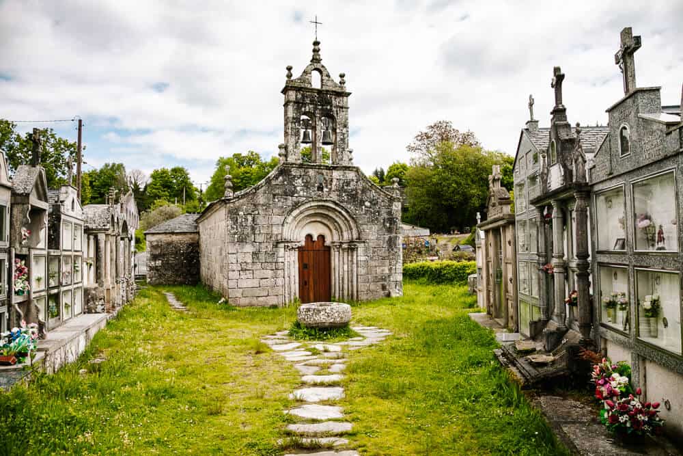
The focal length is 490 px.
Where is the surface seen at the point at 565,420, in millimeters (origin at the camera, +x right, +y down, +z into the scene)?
(2014, 1729, 4375)

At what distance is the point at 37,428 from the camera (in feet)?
14.4

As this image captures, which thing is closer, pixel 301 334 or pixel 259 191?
pixel 301 334

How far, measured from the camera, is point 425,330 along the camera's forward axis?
1004 cm

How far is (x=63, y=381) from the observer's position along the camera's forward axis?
224 inches

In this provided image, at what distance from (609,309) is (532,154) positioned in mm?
3237

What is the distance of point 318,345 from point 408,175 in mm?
31081

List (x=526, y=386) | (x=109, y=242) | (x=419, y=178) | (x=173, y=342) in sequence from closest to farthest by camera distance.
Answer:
(x=526, y=386), (x=173, y=342), (x=109, y=242), (x=419, y=178)

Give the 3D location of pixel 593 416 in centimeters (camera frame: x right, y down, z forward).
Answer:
(230, 172, 445)

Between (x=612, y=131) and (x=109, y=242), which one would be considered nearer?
(x=612, y=131)

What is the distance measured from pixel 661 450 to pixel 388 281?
1250 centimetres

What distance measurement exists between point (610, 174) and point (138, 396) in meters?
5.77

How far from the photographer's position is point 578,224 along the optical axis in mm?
5633

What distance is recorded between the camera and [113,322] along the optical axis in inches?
415

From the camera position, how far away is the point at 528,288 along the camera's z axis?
7879 mm

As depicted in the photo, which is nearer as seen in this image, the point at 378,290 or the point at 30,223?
the point at 30,223

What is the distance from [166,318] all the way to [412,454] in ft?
30.3

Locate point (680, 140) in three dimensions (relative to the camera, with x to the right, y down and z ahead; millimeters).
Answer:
(2603, -671, 3740)

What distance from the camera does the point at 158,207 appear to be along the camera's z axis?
46844 mm

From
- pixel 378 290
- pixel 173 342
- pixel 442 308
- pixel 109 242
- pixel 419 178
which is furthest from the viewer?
pixel 419 178

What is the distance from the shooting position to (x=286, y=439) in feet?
15.1

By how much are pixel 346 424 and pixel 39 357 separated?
12.7 ft

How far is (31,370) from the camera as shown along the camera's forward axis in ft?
18.1
